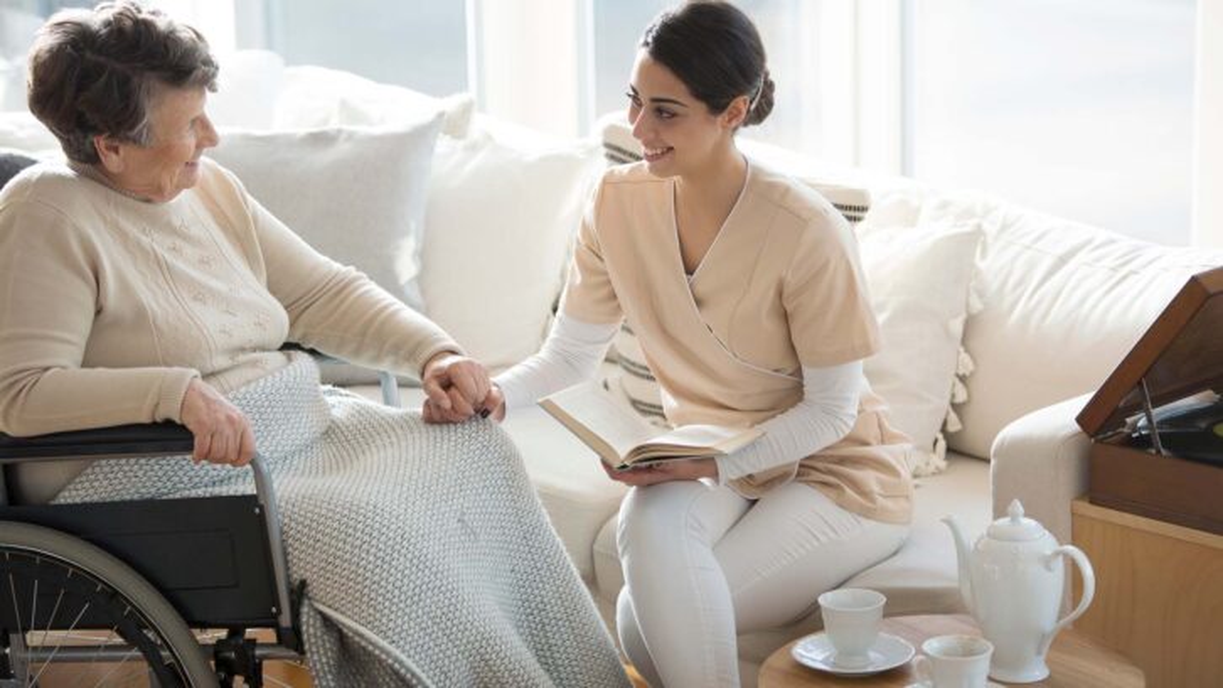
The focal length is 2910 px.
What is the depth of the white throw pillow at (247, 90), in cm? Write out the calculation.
Edge pixels: (246, 49), (246, 130)
True size ≈ 16.6 cm
Size in the image = 130 - 49 = 81 px
Distance = focal length × true size / size in the image = 2910 × 16.6 / 81 = 596.4 cm
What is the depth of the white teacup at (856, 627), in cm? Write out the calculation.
Edge pixels: (850, 588), (850, 666)
True size ≈ 9.9 cm
Size in the image = 666 - 588 = 78 px
Distance = focal length × true size / size in the image = 2910 × 9.9 / 78 = 369.3 cm
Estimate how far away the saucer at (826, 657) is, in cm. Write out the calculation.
Edge pixels: (790, 653), (916, 655)
True size ≈ 16.1 cm
Size in the image = √((916 - 790)² + (655 - 653)²) = 126 px
Distance = focal length × true size / size in the image = 2910 × 16.1 / 126 = 371.8 cm
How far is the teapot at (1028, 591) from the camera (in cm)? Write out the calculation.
Edge pixels: (1006, 509), (1049, 670)
True size ≈ 21.0 cm
Size in the image = √((1049 - 1006)² + (670 - 509)²) = 167 px
Distance = focal length × true size / size in the image = 2910 × 21.0 / 167 = 365.9 cm
